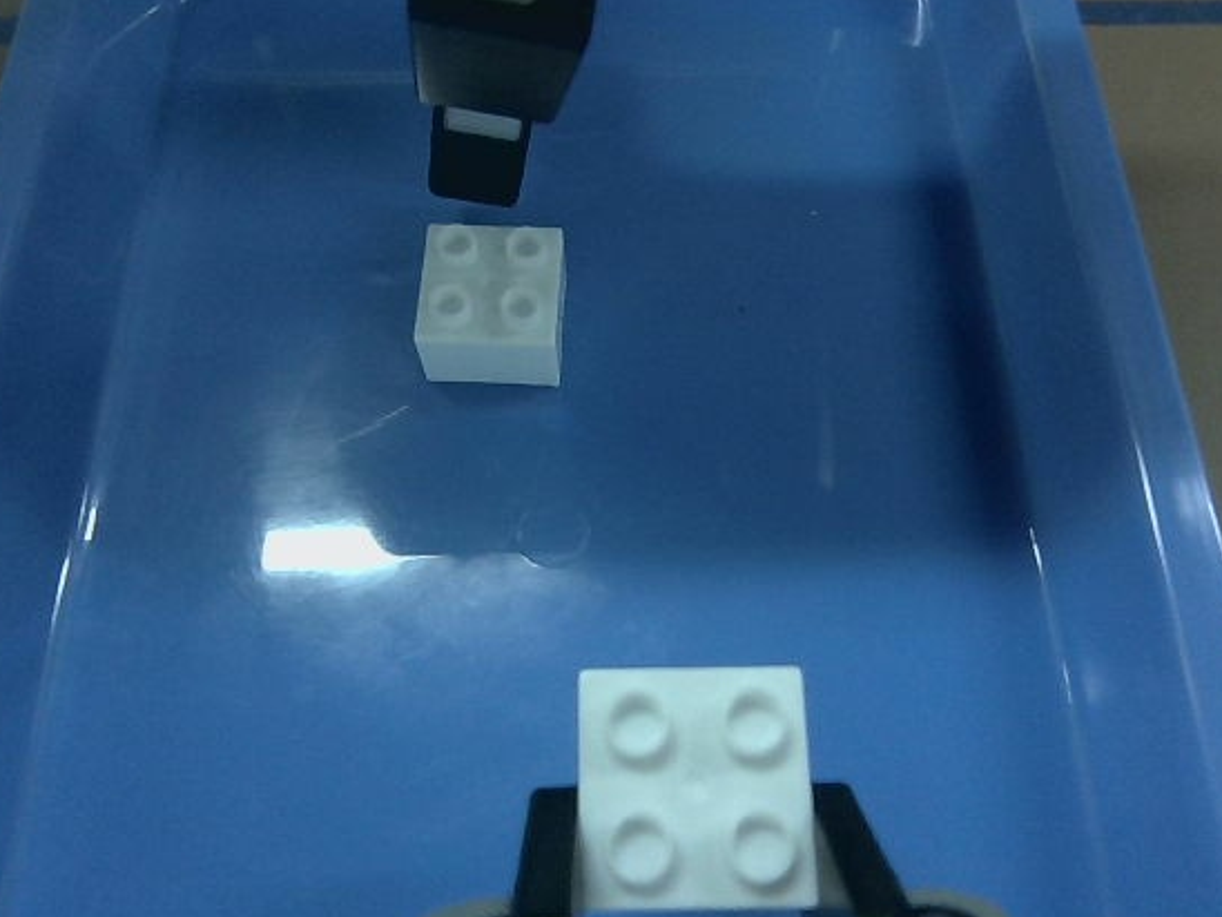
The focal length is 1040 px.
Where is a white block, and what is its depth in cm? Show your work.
Location: (694, 779)
Edges: (694, 671), (698, 907)
Size in pixels = √((698 - 694)² + (907 - 671)²) = 236 px
Actual size ≈ 3.0 cm
Depth = focal length × actual size / size in pixels = 1040 × 3.0 / 236 = 13.2 cm
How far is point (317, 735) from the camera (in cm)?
21.6
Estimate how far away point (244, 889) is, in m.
0.204
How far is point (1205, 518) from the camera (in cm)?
20.4
